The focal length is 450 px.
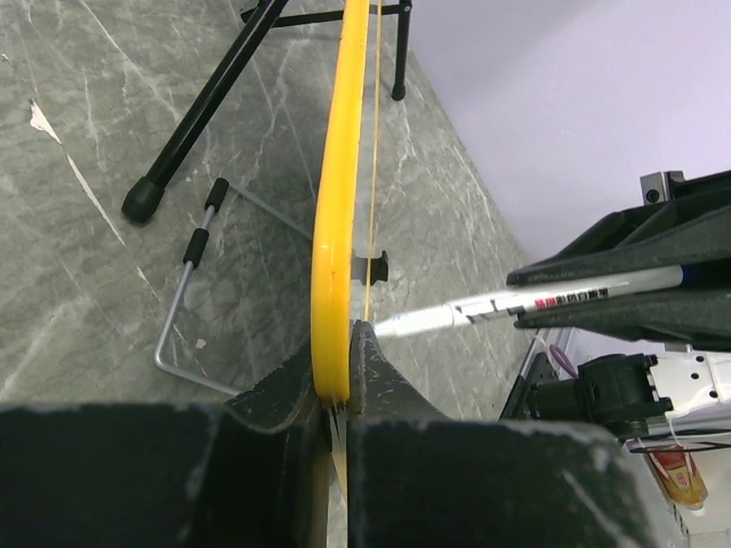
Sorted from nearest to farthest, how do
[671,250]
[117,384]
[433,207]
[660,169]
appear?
1. [671,250]
2. [117,384]
3. [433,207]
4. [660,169]

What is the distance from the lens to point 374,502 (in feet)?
0.099

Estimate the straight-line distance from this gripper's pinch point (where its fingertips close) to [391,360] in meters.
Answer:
0.272

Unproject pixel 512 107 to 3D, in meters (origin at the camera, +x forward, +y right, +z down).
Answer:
(0.716, 0.239, -0.272)

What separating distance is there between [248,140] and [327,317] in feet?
1.120

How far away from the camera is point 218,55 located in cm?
39.1

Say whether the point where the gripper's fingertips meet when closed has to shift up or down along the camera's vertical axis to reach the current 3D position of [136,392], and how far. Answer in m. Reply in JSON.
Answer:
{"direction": "down", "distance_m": 0.047}

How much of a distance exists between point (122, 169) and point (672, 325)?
30.7cm

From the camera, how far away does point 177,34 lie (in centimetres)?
36.4

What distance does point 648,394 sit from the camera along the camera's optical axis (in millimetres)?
458

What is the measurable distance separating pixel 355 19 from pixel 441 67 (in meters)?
0.709

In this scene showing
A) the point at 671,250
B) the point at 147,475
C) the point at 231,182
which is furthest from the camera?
the point at 231,182

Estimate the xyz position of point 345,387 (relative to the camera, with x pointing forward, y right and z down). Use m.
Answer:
(0.088, -0.004, 0.022)

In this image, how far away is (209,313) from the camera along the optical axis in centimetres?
29.7

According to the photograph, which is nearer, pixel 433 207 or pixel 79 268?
pixel 79 268

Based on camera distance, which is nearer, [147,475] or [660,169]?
[147,475]

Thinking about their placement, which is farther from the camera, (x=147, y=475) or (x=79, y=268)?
(x=79, y=268)

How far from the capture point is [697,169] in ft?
2.065

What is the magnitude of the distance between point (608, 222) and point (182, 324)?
0.798 feet

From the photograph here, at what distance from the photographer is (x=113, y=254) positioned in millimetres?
265

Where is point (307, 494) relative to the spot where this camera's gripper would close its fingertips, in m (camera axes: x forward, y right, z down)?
(-0.086, -0.002, 0.014)

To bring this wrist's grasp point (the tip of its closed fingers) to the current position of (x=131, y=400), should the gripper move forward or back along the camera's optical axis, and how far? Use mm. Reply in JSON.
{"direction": "forward", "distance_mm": 95}

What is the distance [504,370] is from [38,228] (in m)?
0.503

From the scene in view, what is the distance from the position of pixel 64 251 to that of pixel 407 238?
34.1 centimetres

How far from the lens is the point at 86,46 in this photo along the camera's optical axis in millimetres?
300

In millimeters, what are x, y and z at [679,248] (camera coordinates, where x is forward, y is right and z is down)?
(146, 104, -9)

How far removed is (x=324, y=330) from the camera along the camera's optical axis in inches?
2.98
